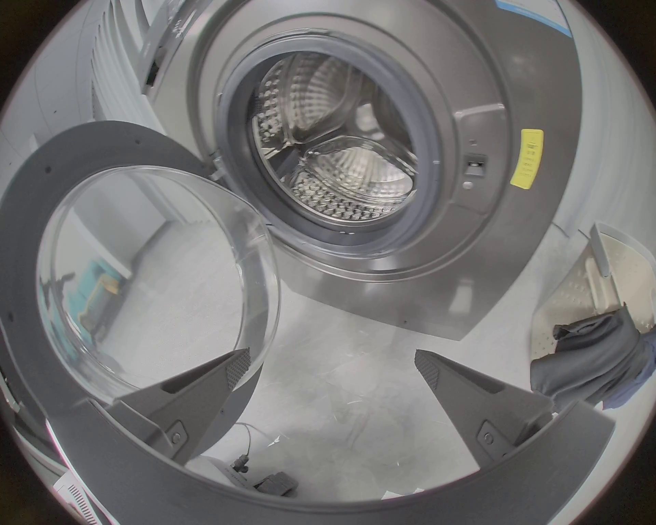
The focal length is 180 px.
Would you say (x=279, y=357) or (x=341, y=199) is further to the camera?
(x=279, y=357)

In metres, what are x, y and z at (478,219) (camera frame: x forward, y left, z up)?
(0.151, -0.157, 0.045)

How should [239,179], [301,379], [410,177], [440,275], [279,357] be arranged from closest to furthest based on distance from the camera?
[440,275]
[239,179]
[410,177]
[301,379]
[279,357]

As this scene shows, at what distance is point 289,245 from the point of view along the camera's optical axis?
1.258 ft

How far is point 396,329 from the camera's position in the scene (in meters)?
0.495

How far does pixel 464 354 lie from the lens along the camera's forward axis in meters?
0.376

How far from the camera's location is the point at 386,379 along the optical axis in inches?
16.23

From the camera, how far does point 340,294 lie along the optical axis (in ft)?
1.520

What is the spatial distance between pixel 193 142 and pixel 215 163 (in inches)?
2.54

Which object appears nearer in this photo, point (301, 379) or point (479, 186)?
point (479, 186)

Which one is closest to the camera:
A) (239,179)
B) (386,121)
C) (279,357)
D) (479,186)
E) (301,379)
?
(479,186)

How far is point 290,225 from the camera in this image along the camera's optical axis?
0.353 metres

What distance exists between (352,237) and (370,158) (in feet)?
0.873

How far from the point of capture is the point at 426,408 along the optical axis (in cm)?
32.9

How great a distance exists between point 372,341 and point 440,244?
1.273 ft

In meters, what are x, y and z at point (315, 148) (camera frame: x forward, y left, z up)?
(0.476, 0.038, 0.341)

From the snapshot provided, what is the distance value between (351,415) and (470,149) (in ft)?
1.858

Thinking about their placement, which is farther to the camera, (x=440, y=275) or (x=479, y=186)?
(x=440, y=275)

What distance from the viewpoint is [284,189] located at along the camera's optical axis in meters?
0.362

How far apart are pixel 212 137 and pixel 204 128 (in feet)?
0.073

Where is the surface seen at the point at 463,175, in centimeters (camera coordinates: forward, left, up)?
(13.0, -12.5, 8.1)

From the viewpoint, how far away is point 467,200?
14.5 cm

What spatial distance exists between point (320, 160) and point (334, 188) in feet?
0.362
